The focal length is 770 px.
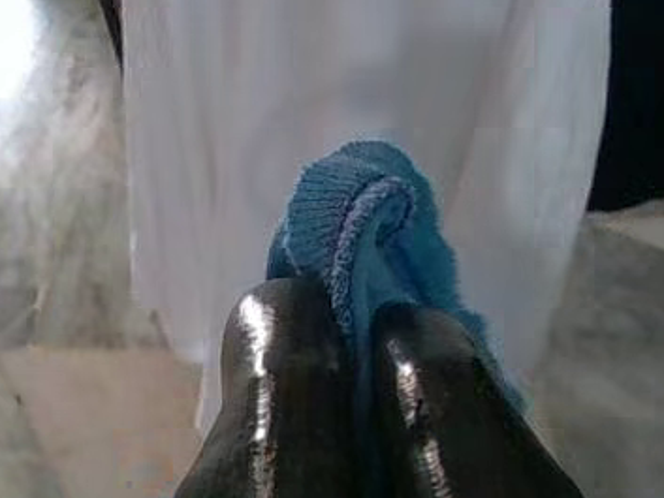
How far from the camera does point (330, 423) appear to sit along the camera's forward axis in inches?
2.63

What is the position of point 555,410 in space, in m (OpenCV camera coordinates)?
(0.253, 0.184, 0.871)

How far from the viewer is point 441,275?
10.5 cm

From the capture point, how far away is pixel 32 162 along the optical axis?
3.656 ft

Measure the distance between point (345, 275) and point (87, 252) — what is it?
0.974m

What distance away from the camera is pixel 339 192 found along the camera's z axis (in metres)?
0.096

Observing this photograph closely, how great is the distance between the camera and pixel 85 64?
1260 mm

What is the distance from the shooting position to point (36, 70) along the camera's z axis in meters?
1.253

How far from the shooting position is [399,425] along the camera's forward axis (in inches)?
2.69

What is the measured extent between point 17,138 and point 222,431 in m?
1.194

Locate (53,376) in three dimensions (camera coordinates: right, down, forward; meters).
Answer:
(-0.331, 0.152, 0.888)

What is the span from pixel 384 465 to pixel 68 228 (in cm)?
103.2

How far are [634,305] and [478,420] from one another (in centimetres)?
95.8

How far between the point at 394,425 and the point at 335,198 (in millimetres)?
35

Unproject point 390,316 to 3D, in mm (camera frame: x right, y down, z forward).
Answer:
(6, 7, 83)

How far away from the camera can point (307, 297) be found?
84mm

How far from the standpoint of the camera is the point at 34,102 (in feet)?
3.941
